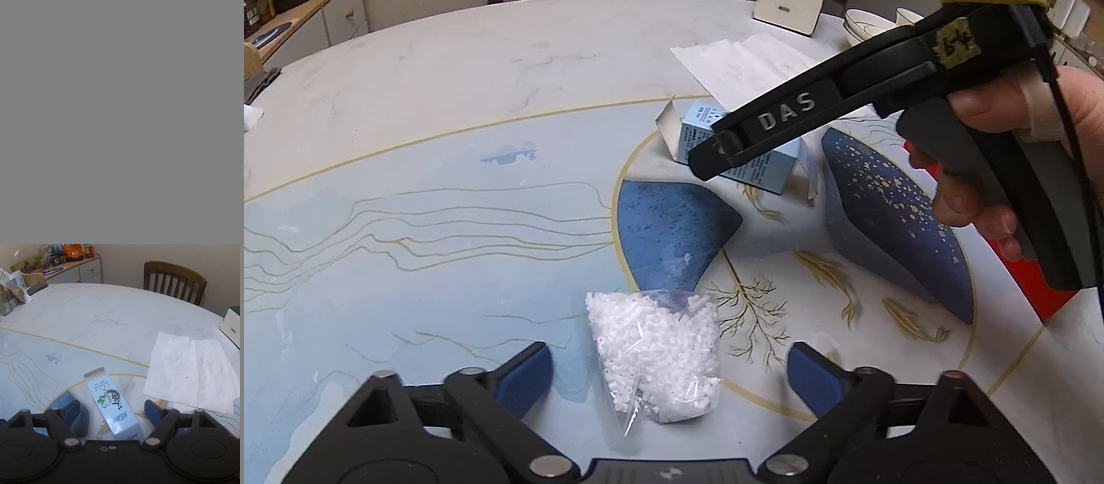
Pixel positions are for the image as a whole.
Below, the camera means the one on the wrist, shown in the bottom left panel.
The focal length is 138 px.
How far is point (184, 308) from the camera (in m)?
0.33
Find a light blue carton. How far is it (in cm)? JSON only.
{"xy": [115, 409], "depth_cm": 14.4}
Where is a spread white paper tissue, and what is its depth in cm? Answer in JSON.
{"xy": [191, 371], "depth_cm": 20.2}
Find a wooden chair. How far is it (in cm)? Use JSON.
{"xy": [177, 271], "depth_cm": 67.4}
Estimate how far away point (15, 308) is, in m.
0.39
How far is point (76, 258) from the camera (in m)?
0.70
